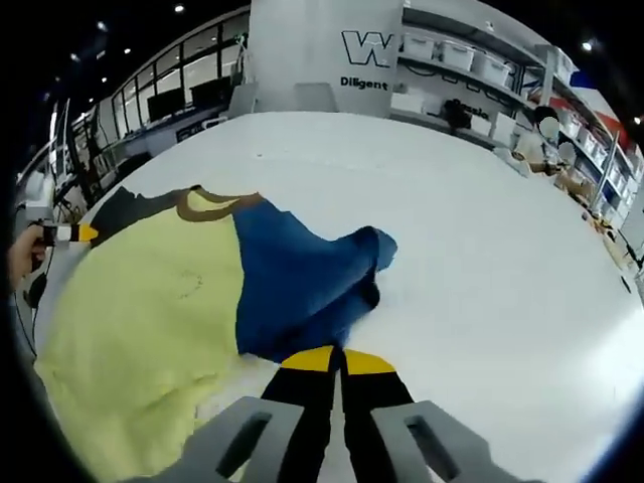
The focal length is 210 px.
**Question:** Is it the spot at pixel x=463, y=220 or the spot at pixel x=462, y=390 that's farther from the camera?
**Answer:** spot at pixel x=463, y=220

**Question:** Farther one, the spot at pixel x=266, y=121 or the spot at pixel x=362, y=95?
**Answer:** spot at pixel x=362, y=95

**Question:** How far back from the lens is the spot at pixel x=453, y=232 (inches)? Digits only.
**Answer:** 8.6

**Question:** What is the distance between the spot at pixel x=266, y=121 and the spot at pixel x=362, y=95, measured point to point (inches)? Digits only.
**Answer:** 74.0

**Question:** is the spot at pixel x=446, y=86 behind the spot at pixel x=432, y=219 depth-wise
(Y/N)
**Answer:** Y.

